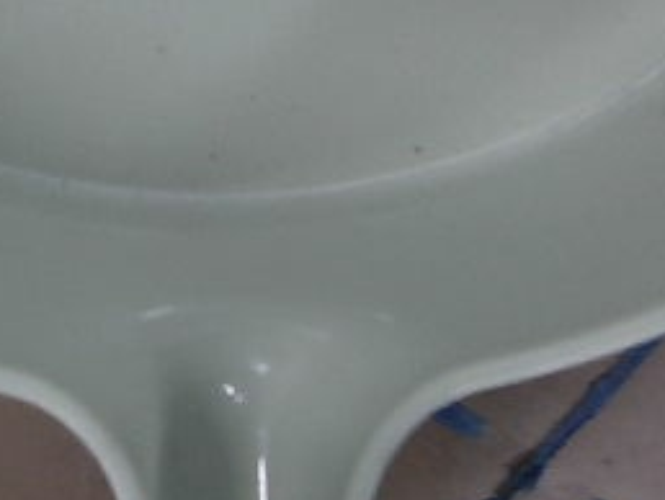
### Can you see whether pixel (637, 189) or pixel (261, 434) is farther from the camera?
pixel (637, 189)

### checking depth order, pixel (609, 91) or pixel (274, 496) nearer the camera?
pixel (274, 496)

### Please tell me the depth of pixel (323, 485) as seen from the camera. Answer in cm. No need to be exact.
15 centimetres

